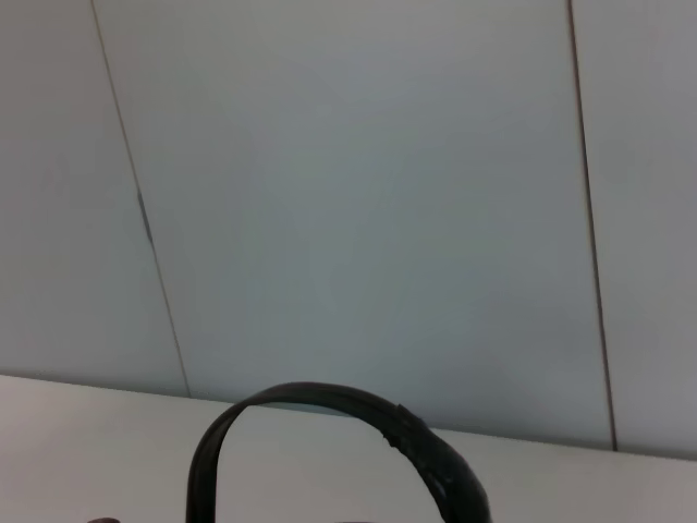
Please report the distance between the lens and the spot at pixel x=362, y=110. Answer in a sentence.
Seen from the camera, the spot at pixel x=362, y=110 lies at a depth of 472 millimetres.
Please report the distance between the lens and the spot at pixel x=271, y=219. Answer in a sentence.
Seen from the camera, the spot at pixel x=271, y=219 lies at a depth of 545 millimetres.
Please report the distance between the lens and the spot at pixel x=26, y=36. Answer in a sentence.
Seen from the camera, the spot at pixel x=26, y=36 lies at a depth of 634 millimetres.
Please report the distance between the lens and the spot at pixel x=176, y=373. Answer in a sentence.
Seen from the camera, the spot at pixel x=176, y=373 lies at a depth of 666 millimetres.
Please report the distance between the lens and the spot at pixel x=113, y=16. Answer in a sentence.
Seen from the camera, the spot at pixel x=113, y=16 lies at a depth of 570 millimetres.
